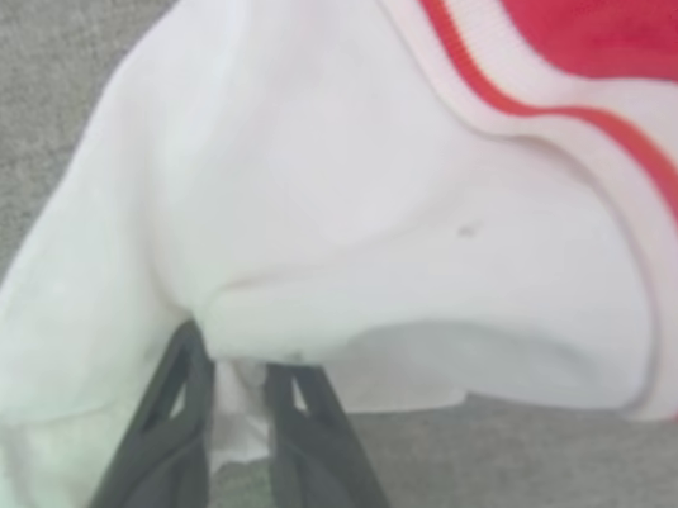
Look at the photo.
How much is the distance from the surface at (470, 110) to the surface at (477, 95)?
0.3 centimetres
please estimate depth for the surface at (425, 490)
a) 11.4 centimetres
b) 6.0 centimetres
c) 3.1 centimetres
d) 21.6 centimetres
a
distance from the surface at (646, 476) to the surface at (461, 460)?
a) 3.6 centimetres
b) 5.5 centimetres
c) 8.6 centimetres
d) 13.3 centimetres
a
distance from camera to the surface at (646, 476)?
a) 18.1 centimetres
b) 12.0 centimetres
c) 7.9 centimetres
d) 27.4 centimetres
b
